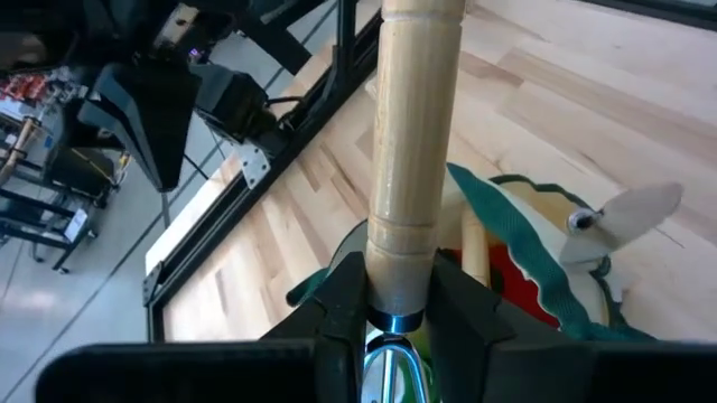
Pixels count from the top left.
1. How far away from the viewer does the bag at 538,240 sit?
[a] 0.371m
[b] 0.178m
[b] 0.178m
2. Find the distance between the bag at 538,240 and the spot at pixel 243,120.
[a] 0.928m
[b] 0.200m
[c] 0.431m
[d] 0.093m
[c] 0.431m
3. Q: distance between the spot at pixel 406,318 and the spot at pixel 444,382? I need it in metres.
0.016m
4. I want to know how far the spot at pixel 243,120 is from the camera.
[a] 0.290m
[b] 0.501m
[c] 0.867m
[b] 0.501m
5. The spot at pixel 160,327 is how far from the camera?
[a] 1.351m
[b] 0.604m
[c] 0.404m
[d] 0.903m
[b] 0.604m
6. How far is the spot at pixel 36,316 from where the picture was taken?
[a] 3.721m
[b] 7.190m
[a] 3.721m
